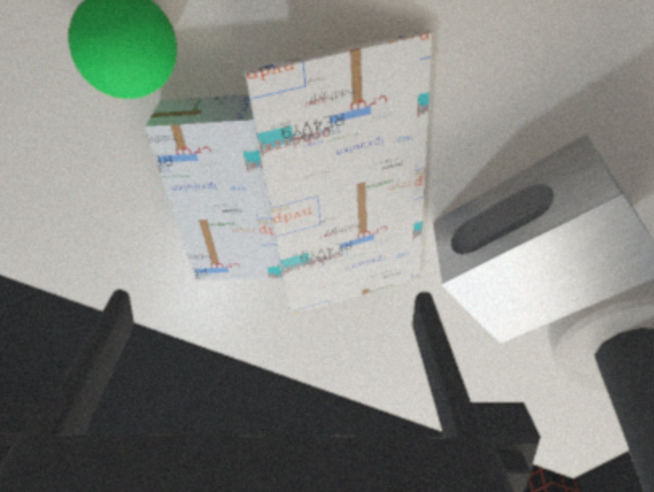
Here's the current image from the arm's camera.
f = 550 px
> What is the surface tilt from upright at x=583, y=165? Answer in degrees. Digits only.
0
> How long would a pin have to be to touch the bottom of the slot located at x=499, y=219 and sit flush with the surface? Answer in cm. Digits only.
1.6
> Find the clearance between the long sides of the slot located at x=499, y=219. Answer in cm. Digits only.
2.4
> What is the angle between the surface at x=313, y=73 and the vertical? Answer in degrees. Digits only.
69
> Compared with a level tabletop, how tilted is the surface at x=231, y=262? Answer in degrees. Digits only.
0
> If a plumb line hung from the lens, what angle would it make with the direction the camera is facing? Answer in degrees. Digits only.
42
